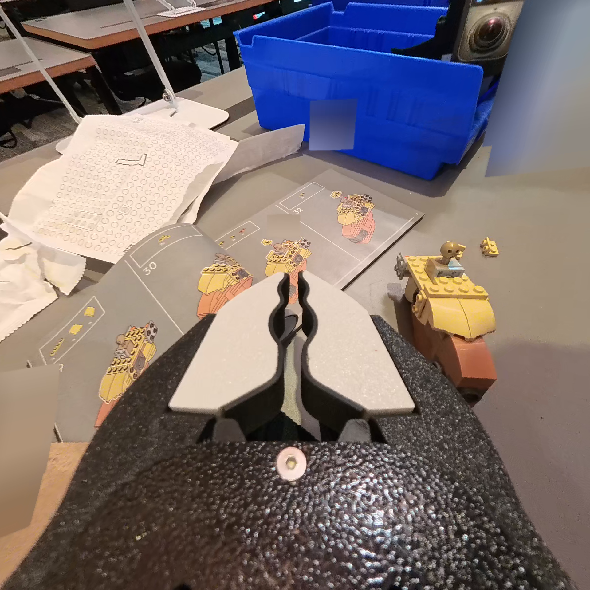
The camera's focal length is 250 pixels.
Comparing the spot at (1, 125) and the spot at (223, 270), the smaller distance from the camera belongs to the spot at (223, 270).
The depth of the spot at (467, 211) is 25.3 centimeters.
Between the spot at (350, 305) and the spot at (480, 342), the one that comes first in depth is the spot at (350, 305).
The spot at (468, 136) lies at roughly 22.8 centimeters from the camera.
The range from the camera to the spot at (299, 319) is 18.8 centimeters.
